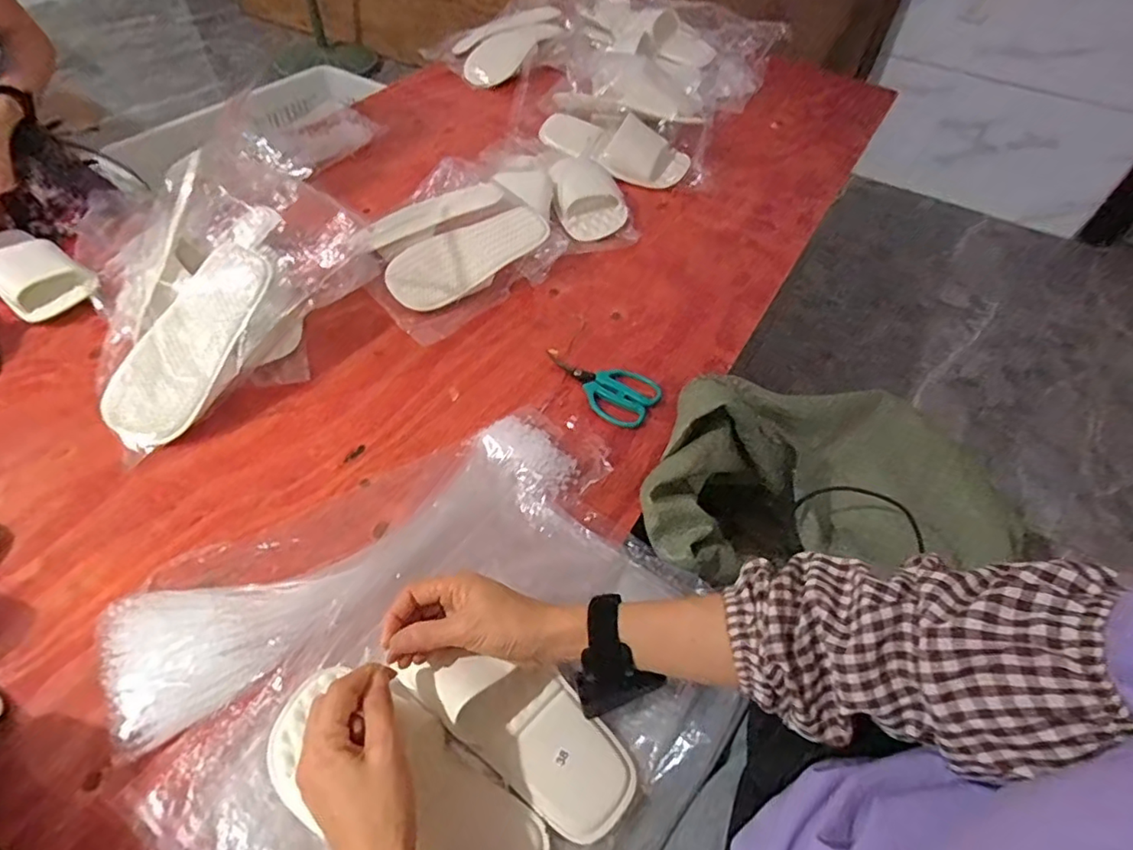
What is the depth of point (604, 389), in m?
0.716
